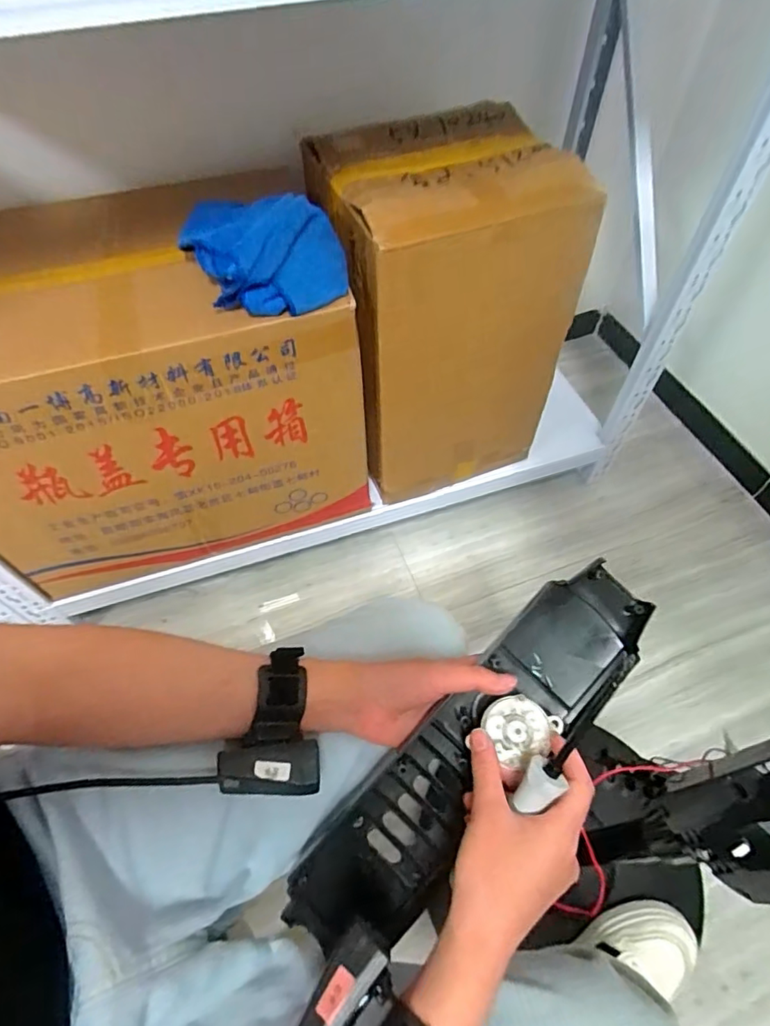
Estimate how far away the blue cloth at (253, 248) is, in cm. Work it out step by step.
Edge pixels: (179, 248), (343, 248)
Actual size: about 20.6 cm
Size in pixels = 343 - 179 = 164 px
Focal length: about 540 px
Distance from the camera = focal length * actual size / size in pixels = 540 * 20.6 / 164 = 67.8 cm
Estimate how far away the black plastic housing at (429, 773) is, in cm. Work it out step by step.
Edge pixels: (628, 589), (313, 934)
Actual size: about 36.9 cm
Size in pixels = sqrt((628 - 313)^2 + (934 - 589)^2) = 467 px
Distance from the camera = focal length * actual size / size in pixels = 540 * 36.9 / 467 = 42.7 cm
